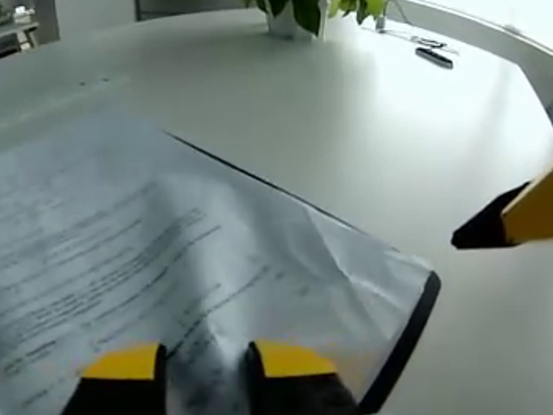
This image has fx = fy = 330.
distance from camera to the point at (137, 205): 18.2 cm
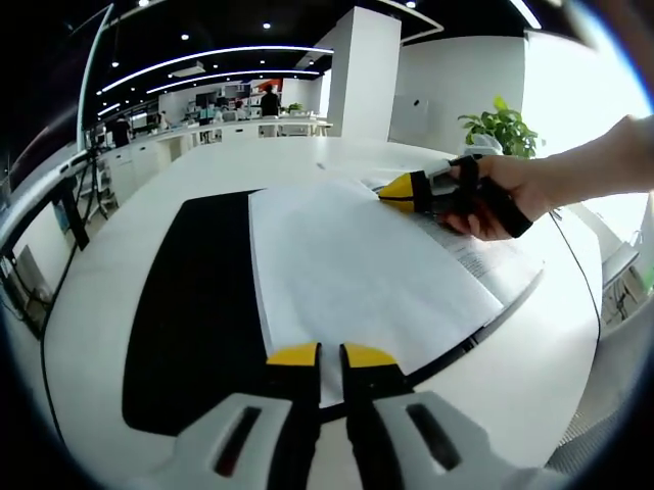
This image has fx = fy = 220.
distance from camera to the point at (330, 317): 13.9 cm
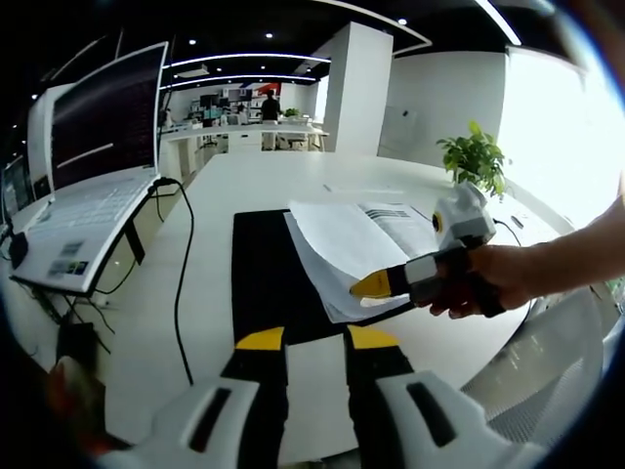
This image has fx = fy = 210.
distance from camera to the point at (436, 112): 230.4 cm
